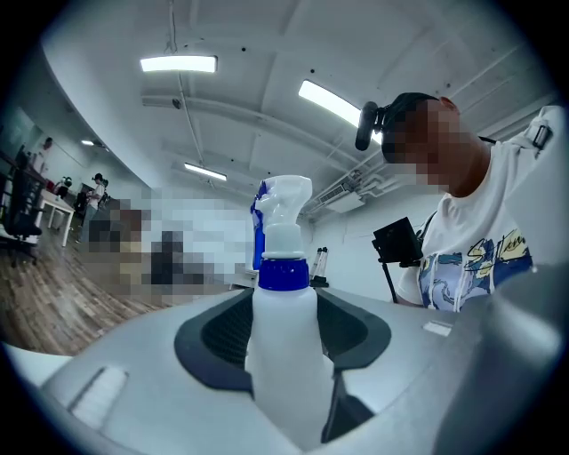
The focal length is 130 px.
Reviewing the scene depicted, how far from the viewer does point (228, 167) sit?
3.460m

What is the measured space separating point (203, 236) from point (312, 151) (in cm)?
387.5

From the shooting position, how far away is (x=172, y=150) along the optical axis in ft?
9.535

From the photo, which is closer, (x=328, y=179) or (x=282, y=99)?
(x=282, y=99)

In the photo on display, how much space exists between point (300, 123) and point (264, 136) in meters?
0.774

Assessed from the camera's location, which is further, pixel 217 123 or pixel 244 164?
pixel 244 164

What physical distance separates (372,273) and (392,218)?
114.4 centimetres

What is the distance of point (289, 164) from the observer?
3.065 metres

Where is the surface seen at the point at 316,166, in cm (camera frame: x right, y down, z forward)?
(76.1, -133.3, 291.0)

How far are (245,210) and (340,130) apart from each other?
356.3cm

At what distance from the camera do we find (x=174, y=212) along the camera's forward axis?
3.676 meters

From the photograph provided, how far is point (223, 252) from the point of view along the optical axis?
399.6 cm

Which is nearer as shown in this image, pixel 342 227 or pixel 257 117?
pixel 257 117

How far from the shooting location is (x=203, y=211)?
3990 mm

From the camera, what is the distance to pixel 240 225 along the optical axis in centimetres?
430.2

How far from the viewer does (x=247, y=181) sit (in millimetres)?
3859

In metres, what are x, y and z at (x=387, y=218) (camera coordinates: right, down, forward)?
(2.084, -0.122, 2.295)
